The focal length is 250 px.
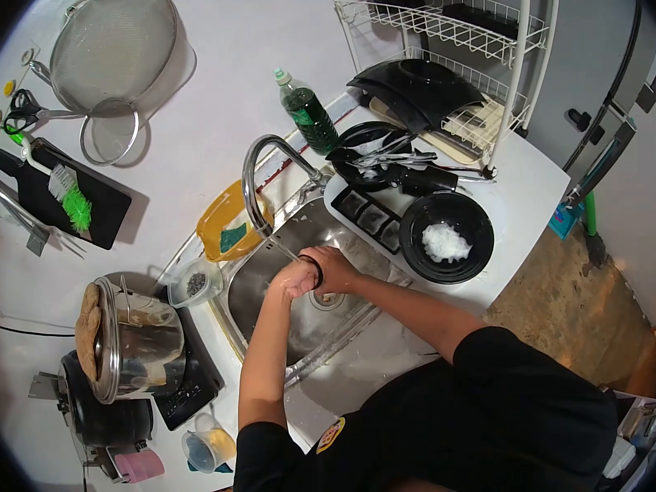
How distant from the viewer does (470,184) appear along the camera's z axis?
46.1 centimetres

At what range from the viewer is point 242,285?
750 millimetres

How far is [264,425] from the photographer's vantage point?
0.906ft

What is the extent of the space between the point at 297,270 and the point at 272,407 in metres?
0.256

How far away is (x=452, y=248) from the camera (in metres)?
0.430

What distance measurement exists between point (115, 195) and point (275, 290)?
38.2cm

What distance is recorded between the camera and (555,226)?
1036 mm

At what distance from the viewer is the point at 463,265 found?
0.397 metres

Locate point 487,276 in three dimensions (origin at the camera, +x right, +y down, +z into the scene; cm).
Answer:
(30.3, 5.9, 41.0)

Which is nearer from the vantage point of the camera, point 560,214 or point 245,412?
point 245,412

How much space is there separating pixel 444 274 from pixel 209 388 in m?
0.554

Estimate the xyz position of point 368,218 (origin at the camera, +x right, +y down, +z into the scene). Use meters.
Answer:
(0.083, -0.057, 0.511)

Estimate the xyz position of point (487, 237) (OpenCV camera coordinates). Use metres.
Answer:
(0.277, -0.014, 0.375)

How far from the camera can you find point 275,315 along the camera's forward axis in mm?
427

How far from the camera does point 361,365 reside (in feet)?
1.442

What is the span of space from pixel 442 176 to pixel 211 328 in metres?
0.642

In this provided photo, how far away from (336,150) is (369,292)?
30.5 centimetres

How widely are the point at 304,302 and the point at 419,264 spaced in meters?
0.396

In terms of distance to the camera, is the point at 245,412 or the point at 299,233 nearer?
the point at 245,412

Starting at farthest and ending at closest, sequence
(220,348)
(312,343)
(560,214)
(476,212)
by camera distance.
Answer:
(560,214) → (312,343) → (220,348) → (476,212)

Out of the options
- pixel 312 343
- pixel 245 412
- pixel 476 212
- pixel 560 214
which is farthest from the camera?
pixel 560 214

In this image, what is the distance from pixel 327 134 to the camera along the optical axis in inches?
22.31
